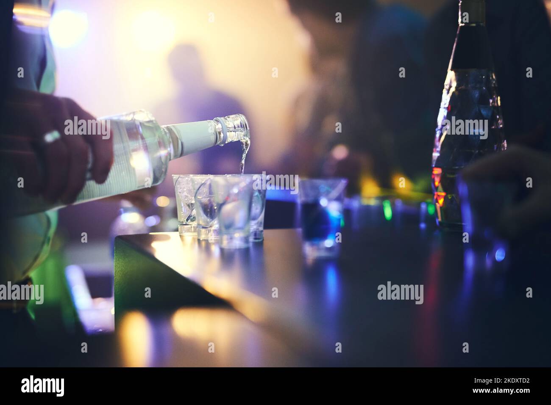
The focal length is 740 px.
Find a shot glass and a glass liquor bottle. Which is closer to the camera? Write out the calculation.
Shot glass: at (321, 216), depth ~ 62.2 cm
Glass liquor bottle: at (145, 155), depth ~ 68.9 cm
Comparison: 62.2 < 68.9
Closer: shot glass
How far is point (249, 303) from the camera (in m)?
0.498
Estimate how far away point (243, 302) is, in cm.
50.5
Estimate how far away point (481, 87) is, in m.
0.720
